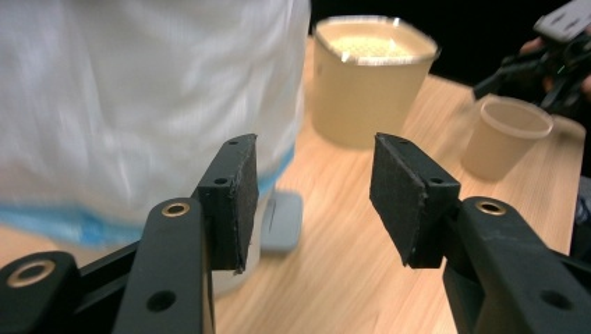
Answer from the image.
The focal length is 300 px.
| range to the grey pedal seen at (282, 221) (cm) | 29 |
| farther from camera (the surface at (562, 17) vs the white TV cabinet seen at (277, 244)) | Can't see any white TV cabinet |
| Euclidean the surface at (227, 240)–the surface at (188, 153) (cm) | 6 |
